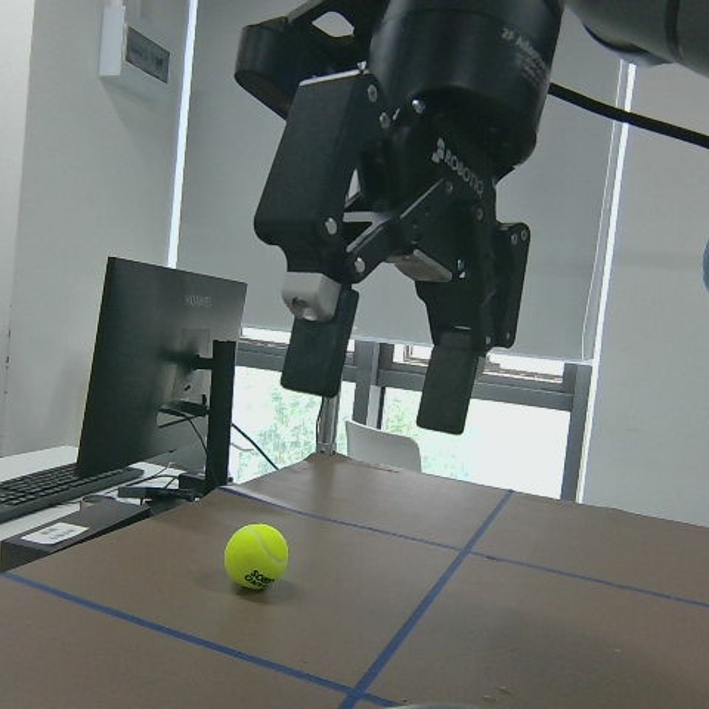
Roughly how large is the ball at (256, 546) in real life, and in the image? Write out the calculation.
Real span ≈ 6.7 cm
Edges: (256, 523), (256, 588)
Span in the image = 588 - 523 = 65 px
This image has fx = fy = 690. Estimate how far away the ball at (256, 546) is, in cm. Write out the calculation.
Depth = focal length * real span / span in the image = 690 * 6.7 / 65 = 71.1 cm
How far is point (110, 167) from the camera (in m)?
2.51
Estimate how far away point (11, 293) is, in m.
2.15
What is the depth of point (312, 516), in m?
1.01
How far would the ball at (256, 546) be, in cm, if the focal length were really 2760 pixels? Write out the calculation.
Depth = focal length * real span / span in the image = 2760 * 6.7 / 65 = 284.5 cm
